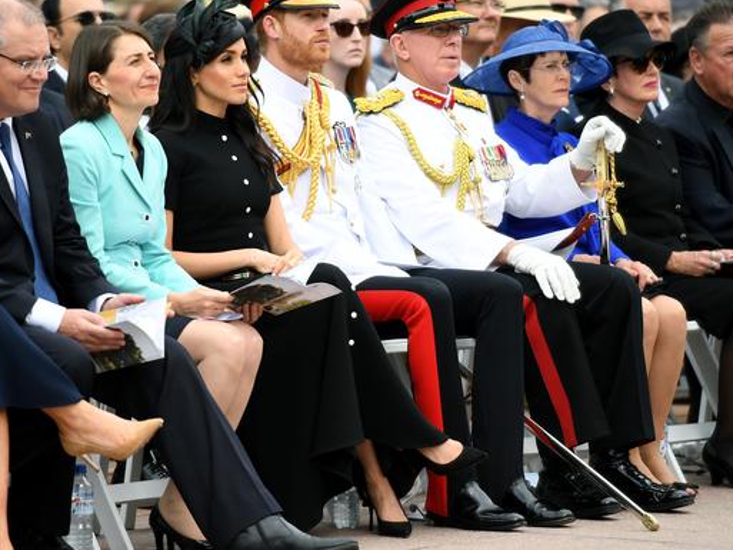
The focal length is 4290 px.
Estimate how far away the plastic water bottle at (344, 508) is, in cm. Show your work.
Edge pixels: (350, 488), (350, 529)
Actual size ≈ 14.8 cm
Apparent size = 529 − 488 = 41 px
Depth = focal length × actual size / apparent size = 4290 × 14.8 / 41 = 1548.6 cm
